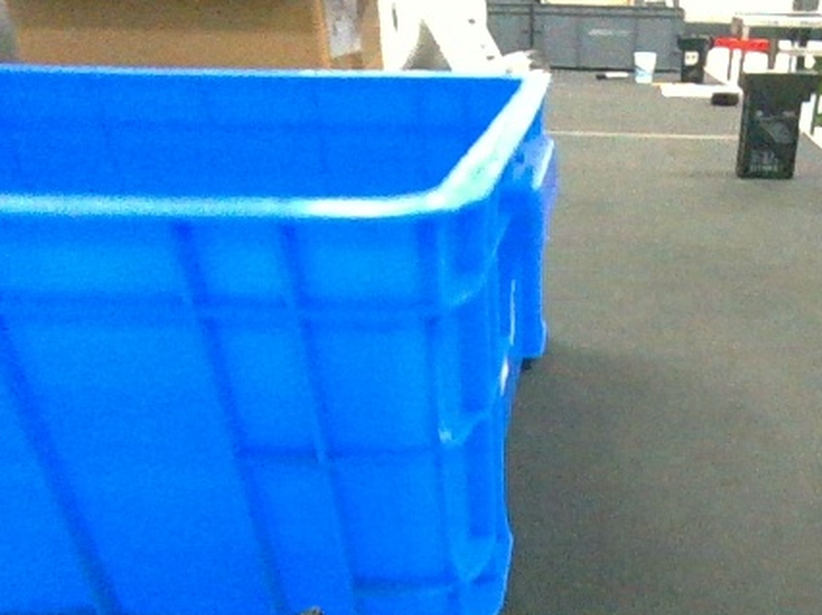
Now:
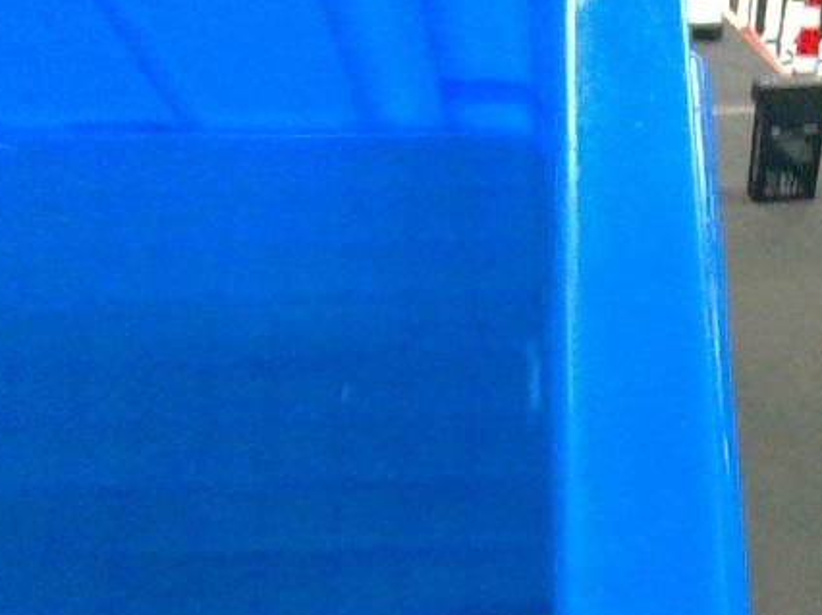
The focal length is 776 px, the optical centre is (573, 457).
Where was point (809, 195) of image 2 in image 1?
[788, 175]
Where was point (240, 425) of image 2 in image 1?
out of view
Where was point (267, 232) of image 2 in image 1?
out of view
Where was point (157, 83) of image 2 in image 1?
out of view
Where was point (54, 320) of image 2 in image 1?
out of view
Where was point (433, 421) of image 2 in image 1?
out of view
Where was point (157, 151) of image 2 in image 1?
out of view
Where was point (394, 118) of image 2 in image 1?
out of view
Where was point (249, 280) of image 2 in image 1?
out of view
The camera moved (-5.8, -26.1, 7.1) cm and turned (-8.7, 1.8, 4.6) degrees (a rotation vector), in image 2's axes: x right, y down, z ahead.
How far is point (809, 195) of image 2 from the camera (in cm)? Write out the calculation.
In image 1: (788, 175)
Lens distortion: small
With the camera's turn undone = (788, 175) rotated by (8.7, -1.8, -4.6) degrees = (747, 19)
Shift in y = 19 - 195 = -176 px
Pixels from centre = 19 - 457 = -438 px
Depth = (focal length × move down - pixels from centre × move ahead) / shift = (776 × (-26.1) - (-438) × 7.1) / (-176) = (-20253.6 - (-3109.8)) / (-176) = -17143.8 / (-176) = 97.4 cm
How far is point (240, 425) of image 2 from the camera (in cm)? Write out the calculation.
In image 1: out of view, so can't triangulate
Estimated depth ≈ 23.8 cm
